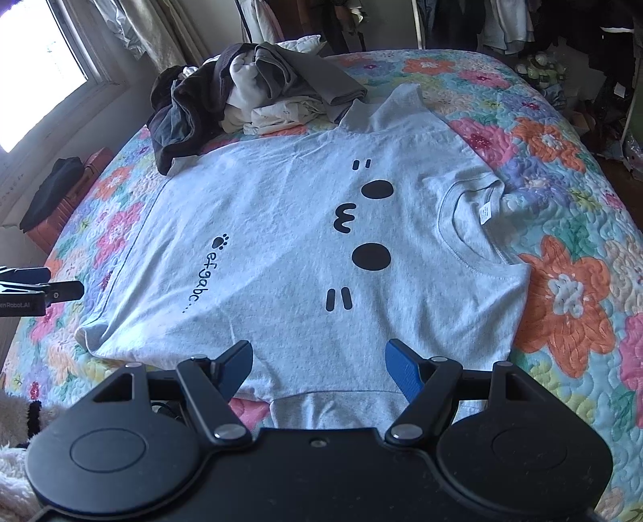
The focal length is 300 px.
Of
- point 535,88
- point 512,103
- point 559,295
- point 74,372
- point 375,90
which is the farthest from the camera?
point 535,88

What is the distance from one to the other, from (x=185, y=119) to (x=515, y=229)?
75.6 centimetres

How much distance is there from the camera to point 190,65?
48.54 inches

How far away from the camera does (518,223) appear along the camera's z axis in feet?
1.144

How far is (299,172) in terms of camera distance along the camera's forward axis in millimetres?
509

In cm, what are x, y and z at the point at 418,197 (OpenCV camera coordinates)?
(15.1, -12.1, 41.4)

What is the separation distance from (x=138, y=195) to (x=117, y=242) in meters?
0.148

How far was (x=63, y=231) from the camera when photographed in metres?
0.691

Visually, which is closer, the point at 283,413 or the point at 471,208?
the point at 283,413

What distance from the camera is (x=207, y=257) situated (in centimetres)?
45.4

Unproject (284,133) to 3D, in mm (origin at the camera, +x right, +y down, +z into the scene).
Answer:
(-72, -325, 611)

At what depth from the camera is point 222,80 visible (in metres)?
0.513

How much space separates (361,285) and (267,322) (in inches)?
4.88

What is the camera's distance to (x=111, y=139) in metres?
1.151

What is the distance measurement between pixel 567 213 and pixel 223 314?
521mm

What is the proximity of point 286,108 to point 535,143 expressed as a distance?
0.517 metres

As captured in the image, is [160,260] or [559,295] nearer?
[559,295]

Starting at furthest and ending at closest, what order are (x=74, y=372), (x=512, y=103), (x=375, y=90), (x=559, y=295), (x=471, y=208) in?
1. (x=375, y=90)
2. (x=512, y=103)
3. (x=74, y=372)
4. (x=471, y=208)
5. (x=559, y=295)

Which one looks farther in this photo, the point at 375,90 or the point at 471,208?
the point at 375,90

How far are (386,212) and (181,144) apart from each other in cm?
53.2

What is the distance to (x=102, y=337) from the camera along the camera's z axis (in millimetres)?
416

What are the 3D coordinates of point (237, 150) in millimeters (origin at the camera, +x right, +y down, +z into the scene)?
(-173, -282, 599)

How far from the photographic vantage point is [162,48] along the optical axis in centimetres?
104.8
